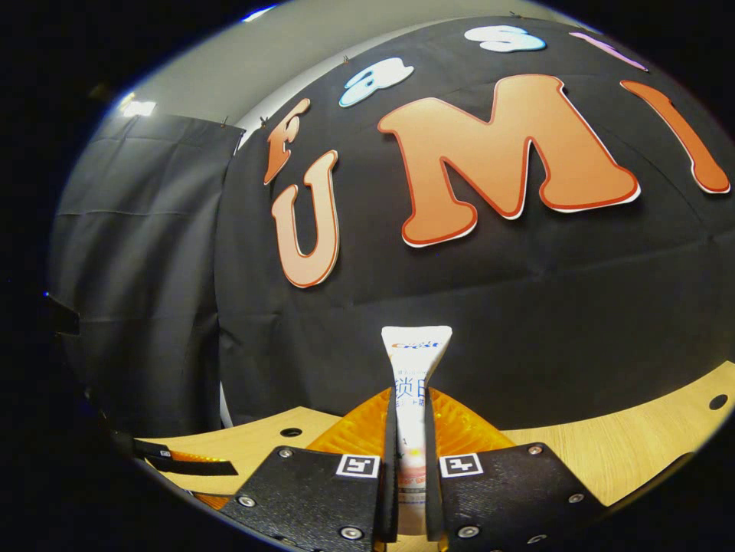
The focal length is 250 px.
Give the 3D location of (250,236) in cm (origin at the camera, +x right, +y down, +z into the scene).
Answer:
(-37.2, -14.0, 70.6)

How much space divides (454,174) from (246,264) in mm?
638

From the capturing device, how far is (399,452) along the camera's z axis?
0.255 ft

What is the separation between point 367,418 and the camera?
9.8 centimetres

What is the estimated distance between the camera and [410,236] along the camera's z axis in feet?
1.19

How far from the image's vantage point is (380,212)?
0.40 m

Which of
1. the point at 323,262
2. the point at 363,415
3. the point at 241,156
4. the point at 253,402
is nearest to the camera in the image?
the point at 363,415

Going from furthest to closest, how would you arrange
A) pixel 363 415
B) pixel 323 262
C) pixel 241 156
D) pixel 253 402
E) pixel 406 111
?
pixel 241 156 → pixel 253 402 → pixel 323 262 → pixel 406 111 → pixel 363 415

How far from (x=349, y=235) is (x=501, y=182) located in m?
0.28

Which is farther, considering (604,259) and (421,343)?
(604,259)

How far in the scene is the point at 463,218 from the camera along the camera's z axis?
0.31 meters

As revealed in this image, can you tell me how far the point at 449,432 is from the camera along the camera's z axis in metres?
0.08

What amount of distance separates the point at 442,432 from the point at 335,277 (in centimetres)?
41.2

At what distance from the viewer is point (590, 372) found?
0.652 feet

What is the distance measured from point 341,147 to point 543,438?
0.72 metres

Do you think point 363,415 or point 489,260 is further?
point 489,260

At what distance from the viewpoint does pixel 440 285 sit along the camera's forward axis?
0.34 m

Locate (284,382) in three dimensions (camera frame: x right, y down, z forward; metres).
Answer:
(-0.245, 0.333, 0.605)

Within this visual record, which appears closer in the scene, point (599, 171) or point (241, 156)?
point (599, 171)

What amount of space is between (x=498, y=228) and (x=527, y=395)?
0.903 ft

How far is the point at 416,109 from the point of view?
0.34 metres

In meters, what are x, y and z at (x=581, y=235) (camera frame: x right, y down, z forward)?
(0.251, -0.059, 0.206)

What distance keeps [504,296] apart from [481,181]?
0.18 meters
